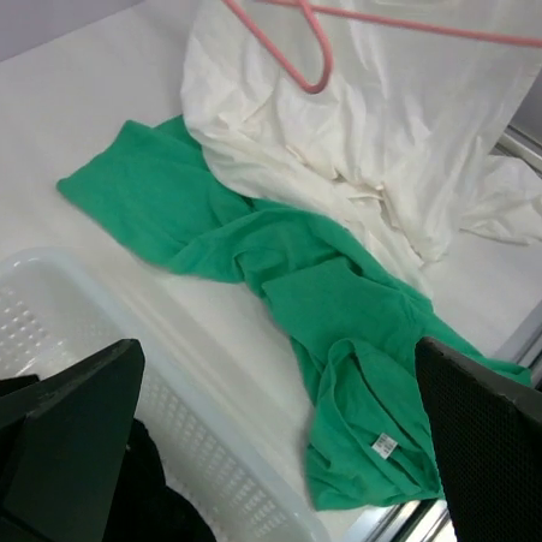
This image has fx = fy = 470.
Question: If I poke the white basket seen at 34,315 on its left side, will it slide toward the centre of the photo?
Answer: yes

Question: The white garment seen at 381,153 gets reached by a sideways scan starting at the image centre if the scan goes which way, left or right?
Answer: right

